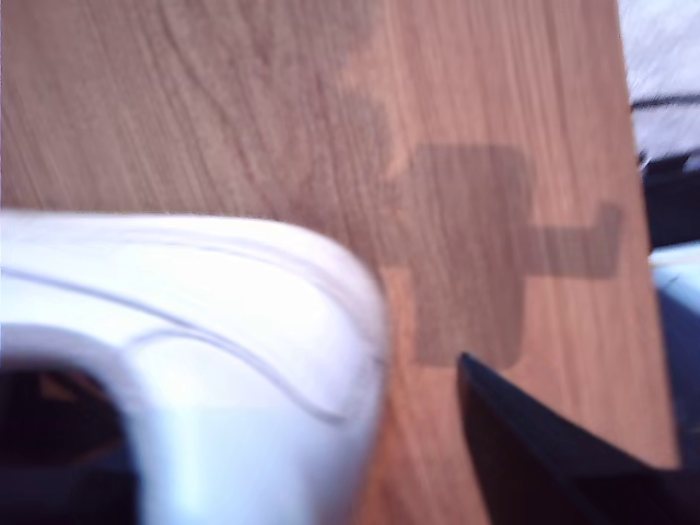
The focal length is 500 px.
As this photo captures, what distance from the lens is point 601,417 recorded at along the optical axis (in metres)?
0.156

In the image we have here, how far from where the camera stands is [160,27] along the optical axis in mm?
144

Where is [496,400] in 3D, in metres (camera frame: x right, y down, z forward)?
(0.029, 0.029, 0.103)

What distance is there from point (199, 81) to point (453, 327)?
0.349 feet

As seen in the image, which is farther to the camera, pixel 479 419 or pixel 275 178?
pixel 275 178

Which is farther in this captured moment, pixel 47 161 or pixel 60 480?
pixel 47 161

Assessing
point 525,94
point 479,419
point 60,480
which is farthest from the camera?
point 525,94

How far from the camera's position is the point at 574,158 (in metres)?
0.139

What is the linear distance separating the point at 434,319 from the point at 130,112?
113 millimetres

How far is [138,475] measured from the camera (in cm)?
6.9

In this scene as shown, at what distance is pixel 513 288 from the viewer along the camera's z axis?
150 millimetres

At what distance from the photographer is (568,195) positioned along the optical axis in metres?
0.142

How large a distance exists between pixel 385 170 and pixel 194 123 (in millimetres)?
59

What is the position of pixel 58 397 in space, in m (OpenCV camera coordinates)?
(-0.084, 0.038, 0.141)

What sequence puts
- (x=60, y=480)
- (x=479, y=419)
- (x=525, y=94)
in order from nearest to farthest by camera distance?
(x=60, y=480) < (x=479, y=419) < (x=525, y=94)

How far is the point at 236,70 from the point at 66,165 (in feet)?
0.210

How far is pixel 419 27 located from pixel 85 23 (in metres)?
0.097

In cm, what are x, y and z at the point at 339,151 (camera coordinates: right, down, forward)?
(-0.5, -3.3, 14.6)

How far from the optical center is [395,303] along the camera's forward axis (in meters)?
0.152

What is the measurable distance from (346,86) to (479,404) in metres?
0.092

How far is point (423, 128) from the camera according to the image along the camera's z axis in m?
0.142

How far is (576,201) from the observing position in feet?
0.467

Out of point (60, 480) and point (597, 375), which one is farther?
point (597, 375)
